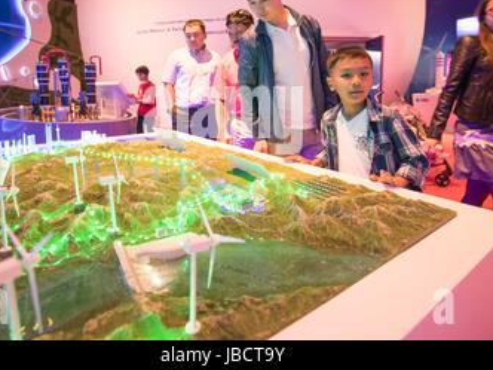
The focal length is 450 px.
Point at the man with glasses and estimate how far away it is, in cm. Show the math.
Location: (232, 85)
Edges: (230, 143), (235, 11)
Size in the image = √((235 - 230)² + (143 - 11)²) = 132 px
True size ≈ 96.7 cm
Distance from the camera = focal length × true size / size in the image = 450 × 96.7 / 132 = 329.7 cm
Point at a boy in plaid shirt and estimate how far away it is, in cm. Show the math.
Location: (366, 128)
Edges: (330, 55), (397, 186)
Size in the image = √((397 - 330)² + (186 - 55)²) = 147 px
True size ≈ 58.3 cm
Distance from the camera = focal length × true size / size in the image = 450 × 58.3 / 147 = 178.5 cm
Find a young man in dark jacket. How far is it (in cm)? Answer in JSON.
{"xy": [281, 70], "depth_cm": 221.2}
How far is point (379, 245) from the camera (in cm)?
118.5
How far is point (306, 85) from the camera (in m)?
2.193
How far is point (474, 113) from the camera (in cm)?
209.3
